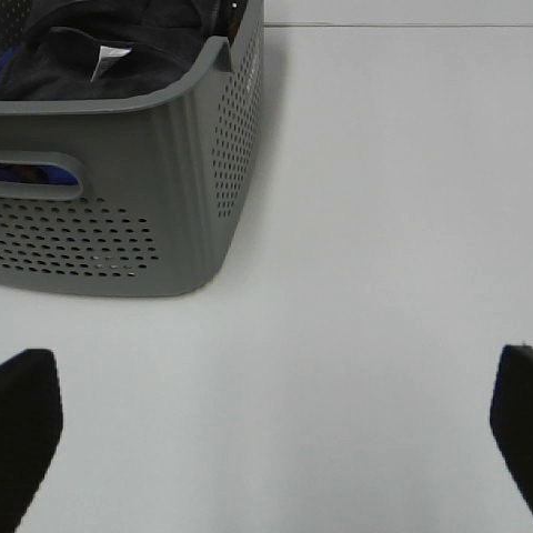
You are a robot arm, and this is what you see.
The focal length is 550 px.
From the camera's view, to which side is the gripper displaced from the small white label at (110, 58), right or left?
right
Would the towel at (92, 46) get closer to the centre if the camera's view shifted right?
no
